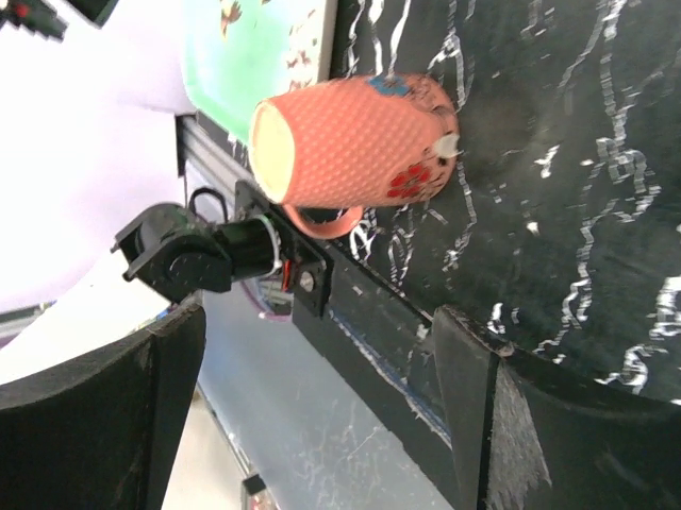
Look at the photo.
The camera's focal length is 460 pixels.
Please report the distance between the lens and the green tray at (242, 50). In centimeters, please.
Close to 46.2 cm.
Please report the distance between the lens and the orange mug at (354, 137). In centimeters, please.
Close to 23.7 cm.
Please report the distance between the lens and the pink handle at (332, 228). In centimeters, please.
Close to 32.8 cm.
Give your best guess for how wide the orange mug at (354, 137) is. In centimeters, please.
I'd say 7.3 cm.
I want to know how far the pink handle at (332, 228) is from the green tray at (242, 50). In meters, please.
Straight line: 0.250 m.
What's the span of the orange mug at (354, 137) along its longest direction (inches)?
I'd put the orange mug at (354, 137) at 4.7 in.
